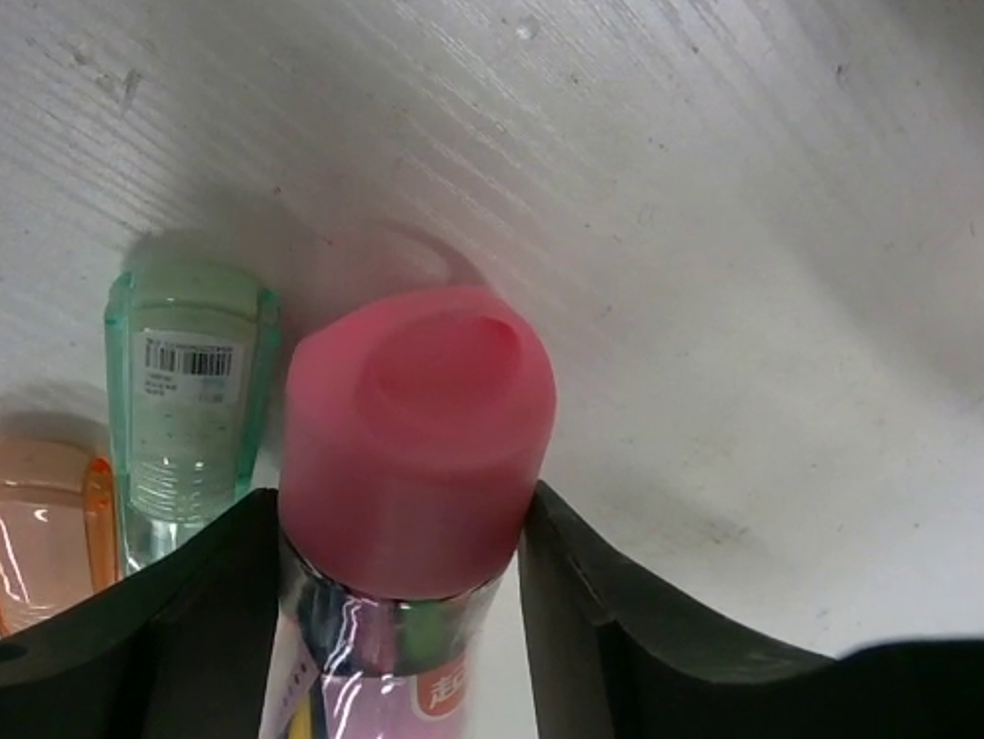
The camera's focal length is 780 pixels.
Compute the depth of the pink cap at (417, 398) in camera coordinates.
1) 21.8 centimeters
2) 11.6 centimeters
2)
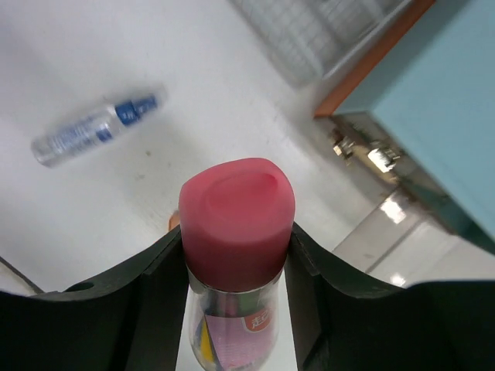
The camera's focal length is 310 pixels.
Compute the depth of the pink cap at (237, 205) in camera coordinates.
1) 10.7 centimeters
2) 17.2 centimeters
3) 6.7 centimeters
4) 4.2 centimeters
1)
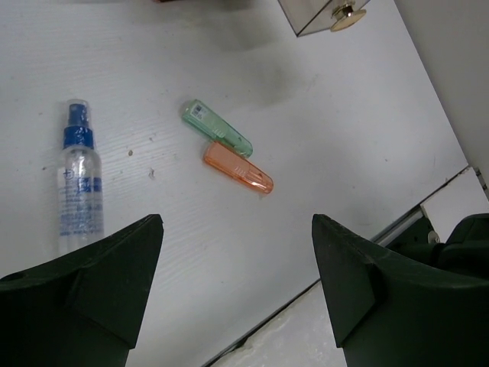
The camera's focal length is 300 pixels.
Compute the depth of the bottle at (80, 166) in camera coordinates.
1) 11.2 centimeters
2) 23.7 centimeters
2)
